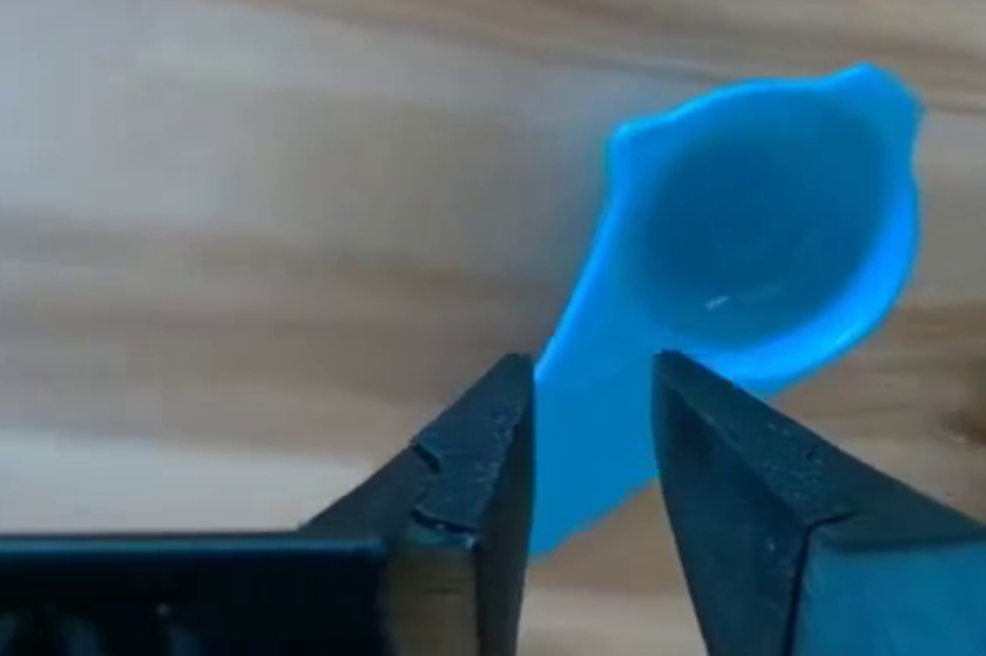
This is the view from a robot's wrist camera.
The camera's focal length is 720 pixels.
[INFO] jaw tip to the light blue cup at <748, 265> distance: 0.057m
